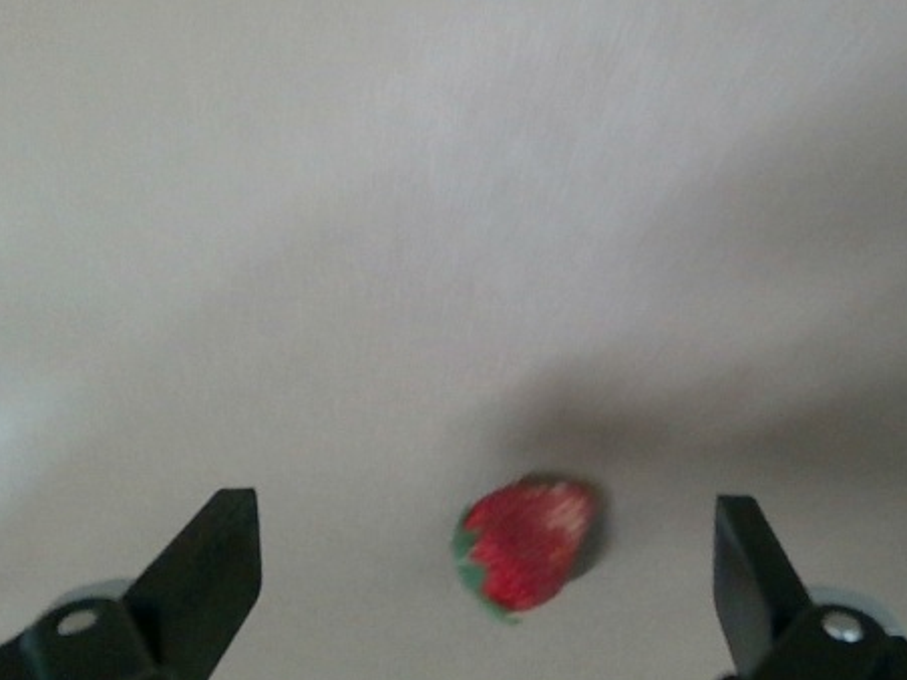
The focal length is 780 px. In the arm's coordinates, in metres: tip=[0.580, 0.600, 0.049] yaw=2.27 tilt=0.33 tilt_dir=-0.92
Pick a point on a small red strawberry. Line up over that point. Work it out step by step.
Small red strawberry: pixel (523, 540)
Where the gripper would land: (566, 425)
Error right in the image ≈ -0.006 m
Error up in the image ≈ -0.025 m
Image right, in the arm's axes = (cos(yaw), sin(yaw)) = (cos(2.27), sin(2.27)) = (-0.644, 0.765)
Image up, in the arm's axes = (-sin(yaw), cos(yaw)) = (-0.765, -0.644)
Move = error right · image right + error up · image up = -0.006 · (-0.644, 0.765) + (-0.025) · (-0.765, -0.644) = (0.023, 0.012) m
Goal = tip + move = (0.580, 0.600) + (0.023, 0.012) = (0.603, 0.612) m
Length of the move = √(0.023² + 0.012²) = 0.026 m
Lined up to begin with (within 0.02 m)? 0.026 ≥ 0.02, so no
